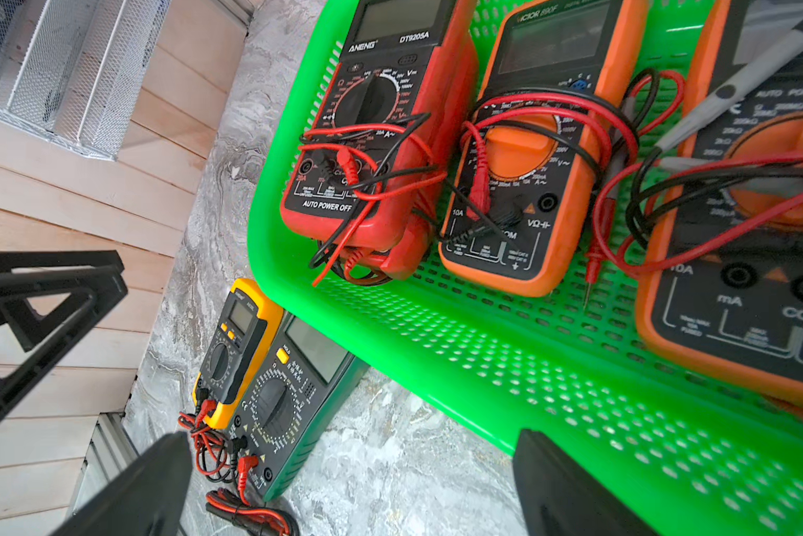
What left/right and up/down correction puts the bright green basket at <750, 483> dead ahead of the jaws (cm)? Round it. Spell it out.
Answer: Right: thirteen centimetres / down: three centimetres
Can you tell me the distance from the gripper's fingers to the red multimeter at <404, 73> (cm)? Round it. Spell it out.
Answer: Twenty centimetres
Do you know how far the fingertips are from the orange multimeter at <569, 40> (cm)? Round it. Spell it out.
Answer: Twenty-three centimetres
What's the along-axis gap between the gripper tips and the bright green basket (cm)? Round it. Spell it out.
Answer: One centimetre
